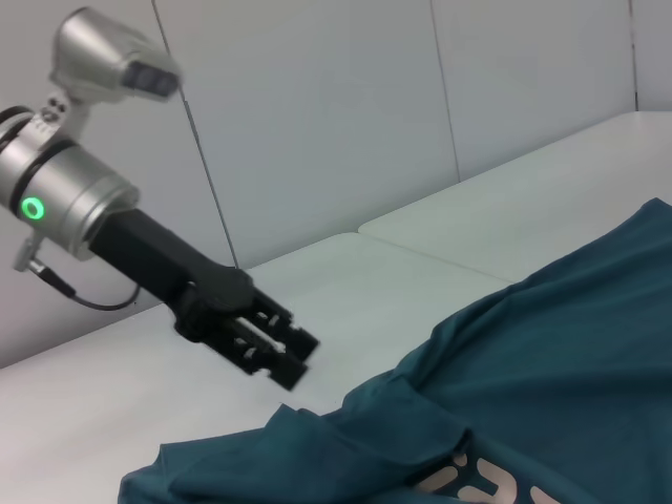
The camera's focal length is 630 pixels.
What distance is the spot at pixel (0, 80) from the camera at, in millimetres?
724 mm
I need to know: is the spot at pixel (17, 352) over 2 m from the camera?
No
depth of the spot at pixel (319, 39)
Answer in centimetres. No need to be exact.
88 cm
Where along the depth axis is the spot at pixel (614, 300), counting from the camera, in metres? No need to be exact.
0.55 m
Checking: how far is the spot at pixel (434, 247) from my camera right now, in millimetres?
795 mm
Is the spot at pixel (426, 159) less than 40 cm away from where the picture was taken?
No
